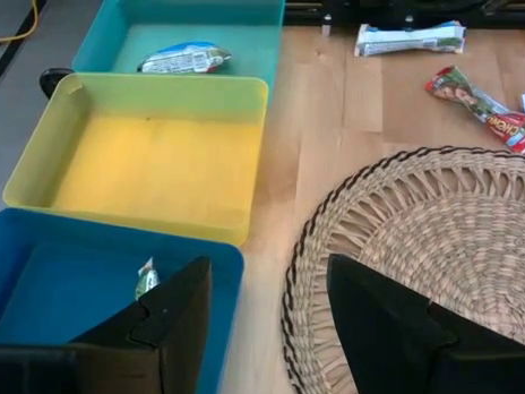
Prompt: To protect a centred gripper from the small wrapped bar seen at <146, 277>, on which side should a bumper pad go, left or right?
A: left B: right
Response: A

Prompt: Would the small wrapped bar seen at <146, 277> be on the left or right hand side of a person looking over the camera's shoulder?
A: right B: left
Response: B

